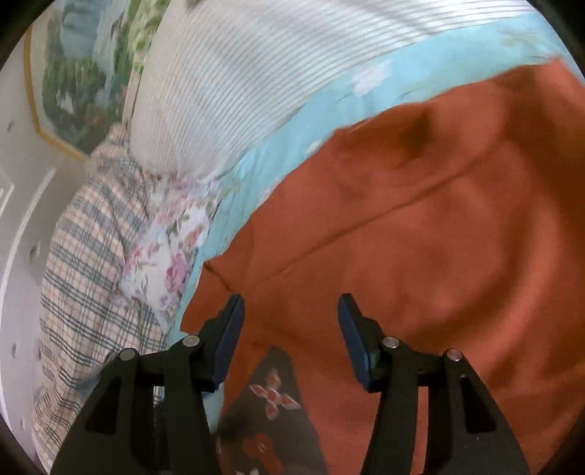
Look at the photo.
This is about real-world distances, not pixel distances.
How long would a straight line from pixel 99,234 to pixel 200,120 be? 43.1 cm
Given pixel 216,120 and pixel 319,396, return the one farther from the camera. Pixel 216,120 lies farther out.
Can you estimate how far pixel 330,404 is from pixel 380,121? Roughly 26.0 cm in a straight line.
